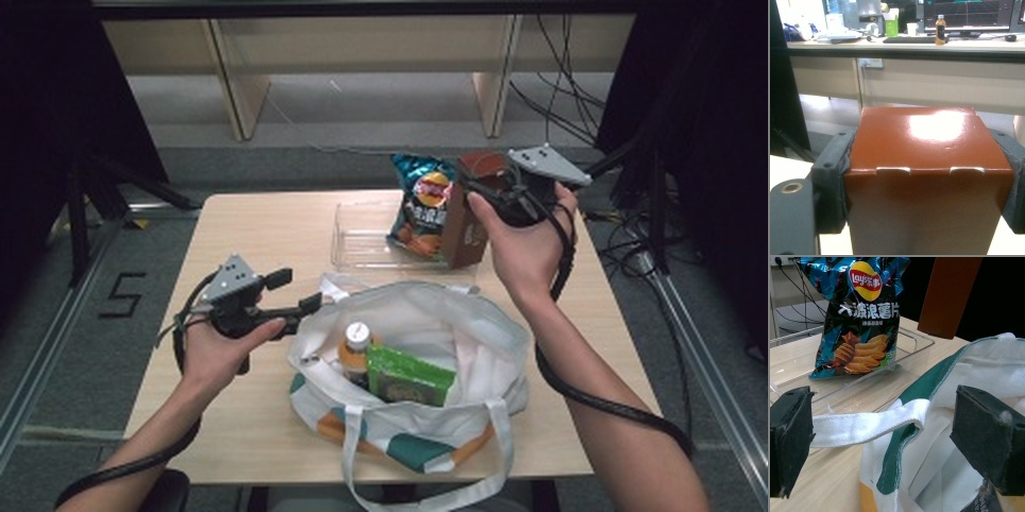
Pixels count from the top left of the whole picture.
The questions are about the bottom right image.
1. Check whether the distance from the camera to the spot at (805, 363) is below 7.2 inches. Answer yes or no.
no
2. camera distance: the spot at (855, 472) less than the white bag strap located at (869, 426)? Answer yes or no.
no
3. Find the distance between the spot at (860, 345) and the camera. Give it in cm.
34.7
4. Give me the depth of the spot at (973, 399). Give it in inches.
3.6
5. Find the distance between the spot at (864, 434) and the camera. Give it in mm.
156
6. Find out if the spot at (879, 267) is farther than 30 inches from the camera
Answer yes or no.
no
